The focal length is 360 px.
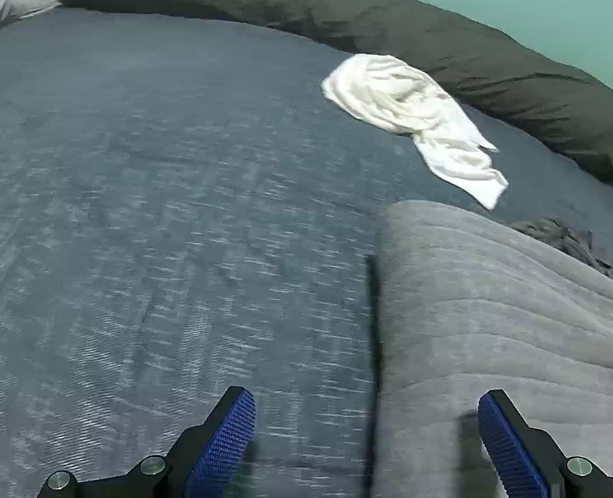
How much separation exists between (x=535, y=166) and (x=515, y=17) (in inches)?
24.07

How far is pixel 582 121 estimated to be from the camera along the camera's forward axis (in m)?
0.70

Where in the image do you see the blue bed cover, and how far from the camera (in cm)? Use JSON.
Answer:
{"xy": [100, 186], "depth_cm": 23.3}

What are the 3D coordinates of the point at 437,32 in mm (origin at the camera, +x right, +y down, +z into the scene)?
(281, -525, 706)

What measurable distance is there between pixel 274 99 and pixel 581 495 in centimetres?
45.1

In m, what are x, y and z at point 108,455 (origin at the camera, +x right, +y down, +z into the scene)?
(-0.093, 0.087, 0.125)

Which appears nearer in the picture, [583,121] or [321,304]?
[321,304]

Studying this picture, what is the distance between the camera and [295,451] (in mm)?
152

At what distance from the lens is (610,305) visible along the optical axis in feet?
0.60

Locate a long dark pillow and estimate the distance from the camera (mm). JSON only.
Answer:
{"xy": [305, 10], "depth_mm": 650}

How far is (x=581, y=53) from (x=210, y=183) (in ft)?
4.13

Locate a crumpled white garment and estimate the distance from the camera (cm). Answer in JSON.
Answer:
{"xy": [417, 122], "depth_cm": 48.0}

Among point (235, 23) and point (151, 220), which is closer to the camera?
point (151, 220)

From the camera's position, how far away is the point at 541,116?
2.345ft

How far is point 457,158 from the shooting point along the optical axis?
1.446 feet

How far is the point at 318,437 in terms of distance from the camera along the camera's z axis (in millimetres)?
160

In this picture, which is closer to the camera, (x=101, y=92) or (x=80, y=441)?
(x=80, y=441)

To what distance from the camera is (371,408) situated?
17.7cm

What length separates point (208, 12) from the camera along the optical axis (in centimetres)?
63.7

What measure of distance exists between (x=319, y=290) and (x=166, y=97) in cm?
29.1
